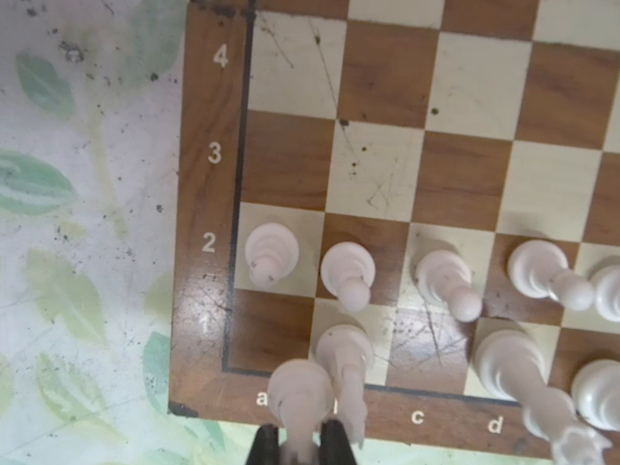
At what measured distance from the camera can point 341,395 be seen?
0.109 m

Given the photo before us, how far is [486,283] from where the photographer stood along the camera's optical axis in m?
0.128

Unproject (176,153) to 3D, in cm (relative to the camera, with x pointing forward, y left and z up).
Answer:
(13.6, 4.5, 2.5)

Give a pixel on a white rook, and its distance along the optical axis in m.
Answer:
[303, 391], 0.108 m

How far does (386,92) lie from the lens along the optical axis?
11.6 cm

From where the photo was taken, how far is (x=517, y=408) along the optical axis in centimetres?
13.8

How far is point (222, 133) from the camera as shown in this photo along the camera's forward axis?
118mm

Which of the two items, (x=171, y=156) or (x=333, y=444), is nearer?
(x=333, y=444)

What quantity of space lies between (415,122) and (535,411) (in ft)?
0.251

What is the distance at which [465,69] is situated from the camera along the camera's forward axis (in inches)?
4.51

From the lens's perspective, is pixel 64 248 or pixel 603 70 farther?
pixel 64 248

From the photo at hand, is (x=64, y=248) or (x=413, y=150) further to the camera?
(x=64, y=248)

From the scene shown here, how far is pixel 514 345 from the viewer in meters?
0.126

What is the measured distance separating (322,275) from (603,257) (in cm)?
8.4

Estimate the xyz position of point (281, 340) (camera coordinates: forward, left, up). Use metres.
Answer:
(0.133, 0.010, -0.032)

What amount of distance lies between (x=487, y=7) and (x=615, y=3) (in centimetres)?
3.4

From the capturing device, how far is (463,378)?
0.445ft
